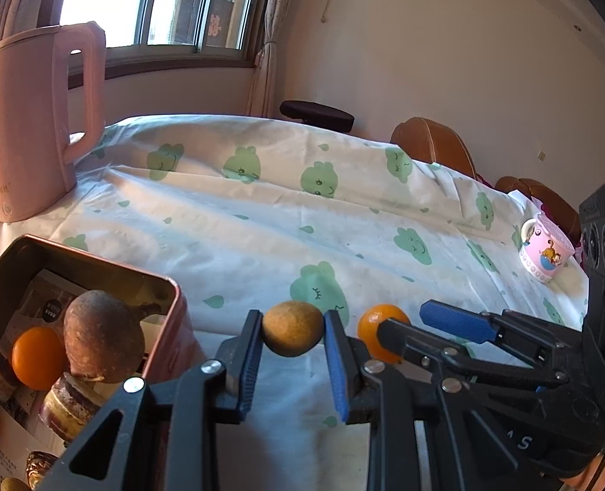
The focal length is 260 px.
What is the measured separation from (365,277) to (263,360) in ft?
0.36

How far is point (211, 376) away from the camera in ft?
0.23

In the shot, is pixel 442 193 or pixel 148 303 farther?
pixel 442 193

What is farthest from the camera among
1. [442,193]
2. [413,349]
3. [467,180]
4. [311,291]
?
[467,180]

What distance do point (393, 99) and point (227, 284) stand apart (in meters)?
2.40

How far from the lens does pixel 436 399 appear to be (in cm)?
6.3

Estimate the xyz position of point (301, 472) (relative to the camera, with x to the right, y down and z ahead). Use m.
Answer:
(0.001, 0.112, 0.091)

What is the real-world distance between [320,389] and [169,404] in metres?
0.09

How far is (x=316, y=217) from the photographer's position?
0.870 feet

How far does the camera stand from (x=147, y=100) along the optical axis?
3.195 ft

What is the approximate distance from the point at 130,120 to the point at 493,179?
2.87 metres

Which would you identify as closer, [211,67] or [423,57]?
[211,67]

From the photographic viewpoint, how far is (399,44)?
1.64 meters

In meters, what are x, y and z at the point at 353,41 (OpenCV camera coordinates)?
(0.471, -1.803, 1.729)

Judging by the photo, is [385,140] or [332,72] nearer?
[332,72]

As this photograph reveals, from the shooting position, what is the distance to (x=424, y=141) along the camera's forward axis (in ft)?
3.99

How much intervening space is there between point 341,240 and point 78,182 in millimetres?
331

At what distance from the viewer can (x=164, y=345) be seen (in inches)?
3.52

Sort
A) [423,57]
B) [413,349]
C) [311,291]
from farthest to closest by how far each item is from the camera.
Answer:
[423,57] → [311,291] → [413,349]

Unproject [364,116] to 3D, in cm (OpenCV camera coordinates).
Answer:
(57.6, -118.8, 212.7)

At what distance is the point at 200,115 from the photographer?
0.976 ft

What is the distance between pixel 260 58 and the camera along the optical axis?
1.72 metres

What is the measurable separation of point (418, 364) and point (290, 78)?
2.55 m
